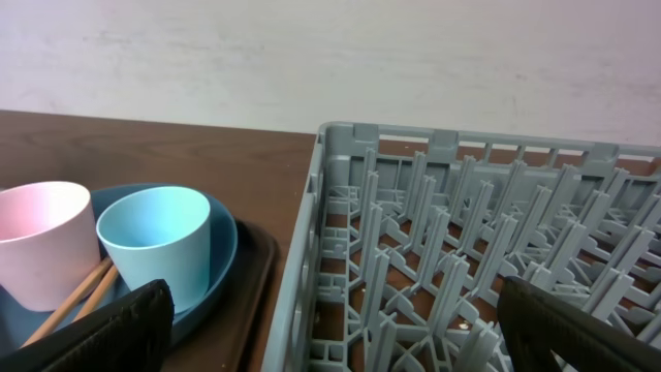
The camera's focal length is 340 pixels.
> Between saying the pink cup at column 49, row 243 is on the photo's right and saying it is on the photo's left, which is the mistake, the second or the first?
the first
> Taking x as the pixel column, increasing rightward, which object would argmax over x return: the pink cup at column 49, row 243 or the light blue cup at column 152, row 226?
the light blue cup
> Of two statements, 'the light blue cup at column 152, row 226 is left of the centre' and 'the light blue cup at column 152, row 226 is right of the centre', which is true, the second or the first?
the first
